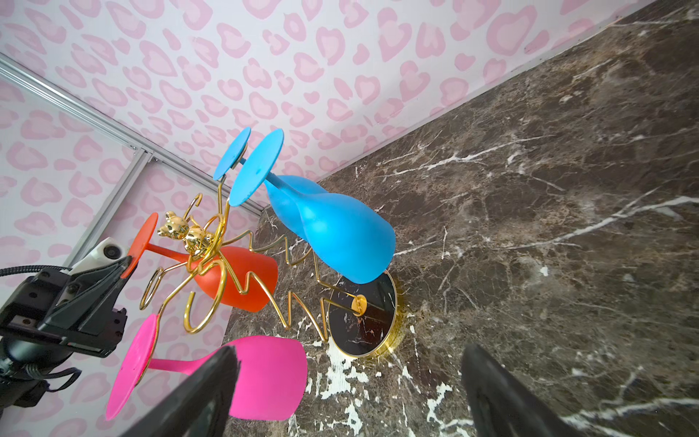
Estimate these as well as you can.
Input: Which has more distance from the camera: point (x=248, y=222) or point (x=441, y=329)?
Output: Point (x=248, y=222)
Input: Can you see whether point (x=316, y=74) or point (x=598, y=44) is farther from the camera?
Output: Point (x=316, y=74)
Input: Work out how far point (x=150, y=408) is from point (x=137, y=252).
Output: 63.1cm
